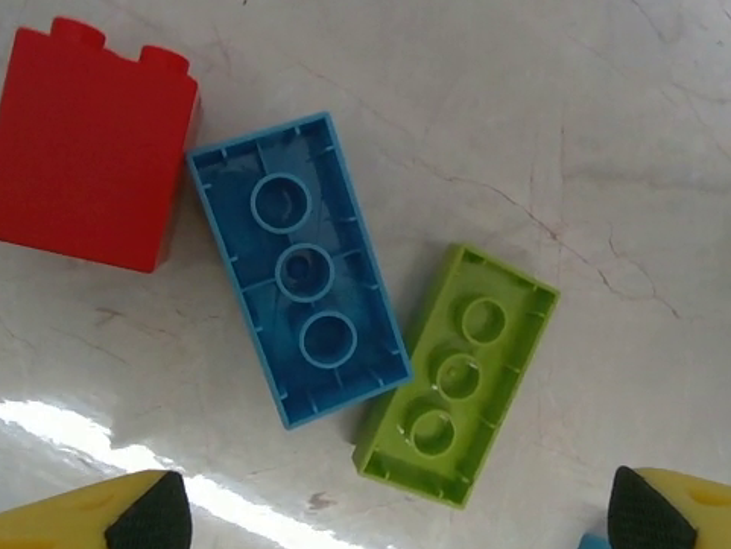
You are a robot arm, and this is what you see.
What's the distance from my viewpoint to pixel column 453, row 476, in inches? The depth is 6.2in.
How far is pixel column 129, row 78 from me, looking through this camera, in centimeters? Somewhere near 11.1cm.
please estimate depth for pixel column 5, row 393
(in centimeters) It's about 14.0cm away.
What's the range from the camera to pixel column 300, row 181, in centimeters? 12.7cm from the camera.
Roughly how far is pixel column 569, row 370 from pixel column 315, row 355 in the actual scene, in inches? It comes to 3.2in.
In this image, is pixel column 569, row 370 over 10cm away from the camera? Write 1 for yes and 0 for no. 1
